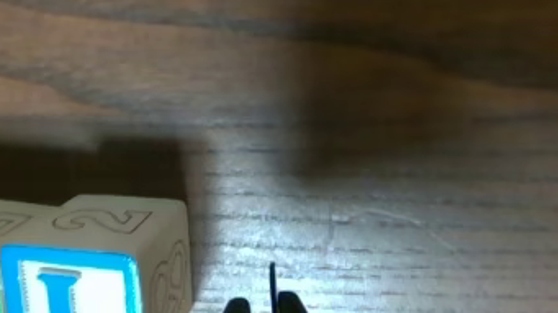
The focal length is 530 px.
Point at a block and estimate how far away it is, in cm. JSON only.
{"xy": [95, 263], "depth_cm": 10.2}
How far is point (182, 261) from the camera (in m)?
0.13
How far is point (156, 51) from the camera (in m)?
0.12
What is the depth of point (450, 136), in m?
0.11
